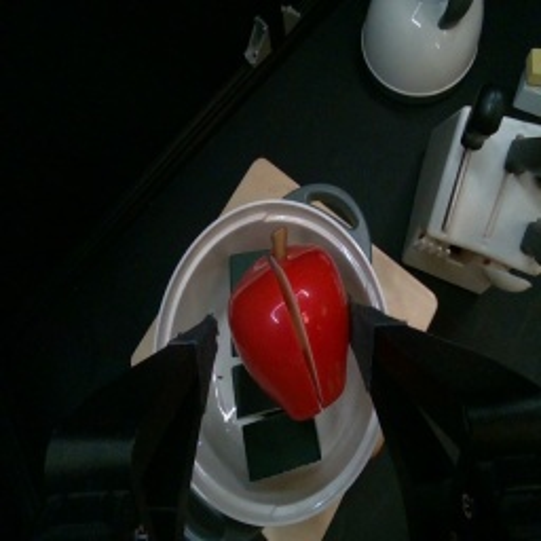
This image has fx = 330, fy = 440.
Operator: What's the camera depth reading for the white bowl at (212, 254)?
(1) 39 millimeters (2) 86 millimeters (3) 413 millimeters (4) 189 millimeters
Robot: (4) 189 millimeters
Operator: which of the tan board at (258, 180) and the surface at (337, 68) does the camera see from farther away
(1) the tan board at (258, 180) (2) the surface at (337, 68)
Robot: (2) the surface at (337, 68)
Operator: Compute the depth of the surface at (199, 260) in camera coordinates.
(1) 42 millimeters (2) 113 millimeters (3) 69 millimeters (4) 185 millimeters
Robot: (4) 185 millimeters
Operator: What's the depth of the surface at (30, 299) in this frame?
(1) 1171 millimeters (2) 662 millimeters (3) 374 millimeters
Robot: (3) 374 millimeters
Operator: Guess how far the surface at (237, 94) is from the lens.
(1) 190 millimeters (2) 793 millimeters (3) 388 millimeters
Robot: (3) 388 millimeters
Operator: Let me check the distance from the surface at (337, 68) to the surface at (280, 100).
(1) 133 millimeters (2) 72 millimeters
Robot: (2) 72 millimeters
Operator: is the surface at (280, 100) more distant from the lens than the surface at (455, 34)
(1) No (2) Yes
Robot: (2) Yes
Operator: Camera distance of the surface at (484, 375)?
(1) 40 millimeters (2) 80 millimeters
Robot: (2) 80 millimeters
